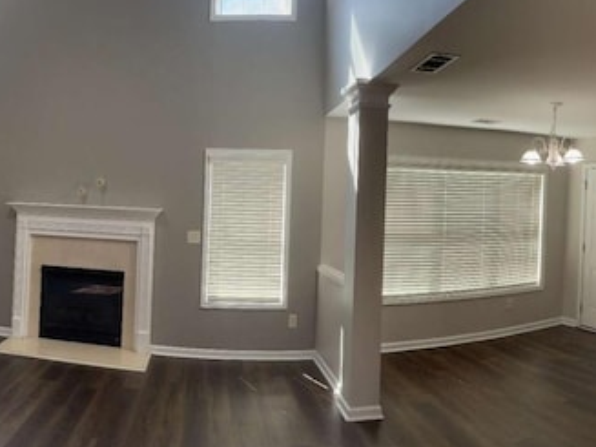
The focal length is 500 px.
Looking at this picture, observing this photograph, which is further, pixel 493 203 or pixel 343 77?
pixel 493 203

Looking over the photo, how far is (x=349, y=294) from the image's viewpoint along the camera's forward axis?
397 centimetres

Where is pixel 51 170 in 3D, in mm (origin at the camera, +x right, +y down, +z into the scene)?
(-2576, -598, 5945)

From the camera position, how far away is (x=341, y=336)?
13.7ft

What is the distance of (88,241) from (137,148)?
43.4 inches

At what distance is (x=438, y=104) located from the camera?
4202mm

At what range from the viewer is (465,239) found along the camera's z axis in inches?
224

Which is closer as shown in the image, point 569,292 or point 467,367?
point 467,367

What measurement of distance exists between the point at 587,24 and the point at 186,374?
4.37 metres

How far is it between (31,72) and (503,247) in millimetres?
5745

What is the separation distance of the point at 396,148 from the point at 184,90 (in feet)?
7.63

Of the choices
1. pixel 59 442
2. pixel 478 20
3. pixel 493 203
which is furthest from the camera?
pixel 493 203

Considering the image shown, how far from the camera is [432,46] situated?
8.17 ft

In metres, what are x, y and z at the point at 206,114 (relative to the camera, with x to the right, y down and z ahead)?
(-0.91, -1.16, 5.44)

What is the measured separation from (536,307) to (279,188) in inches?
143

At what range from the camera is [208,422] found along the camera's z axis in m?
3.94

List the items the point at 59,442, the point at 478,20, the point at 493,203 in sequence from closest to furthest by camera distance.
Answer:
the point at 478,20
the point at 59,442
the point at 493,203

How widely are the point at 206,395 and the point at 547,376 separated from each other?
307 cm

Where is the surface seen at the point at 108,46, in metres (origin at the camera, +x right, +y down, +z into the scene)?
(-1.96, -1.90, 5.65)

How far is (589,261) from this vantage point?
19.4 feet

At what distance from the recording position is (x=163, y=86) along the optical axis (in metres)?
5.53

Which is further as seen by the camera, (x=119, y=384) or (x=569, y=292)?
(x=569, y=292)

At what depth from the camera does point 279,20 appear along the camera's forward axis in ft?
17.3
